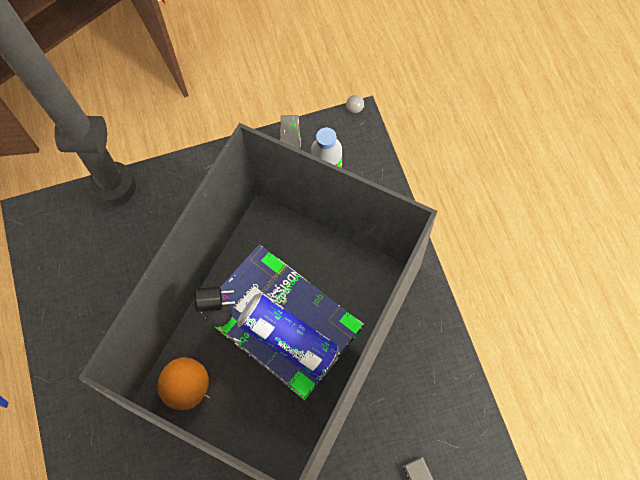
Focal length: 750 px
Find the real distance, not the image one, between the can at (288, 336) and the charger at (210, 299). A rough figure will do.
Answer: 12 centimeters
Determine whether the ball at (219, 316) or the point at (498, 137) is closer to the camera.
Answer: the ball at (219, 316)
Can you tell how far the charger at (210, 299) is from the camera? A rough figure will do.
Answer: 100 centimeters
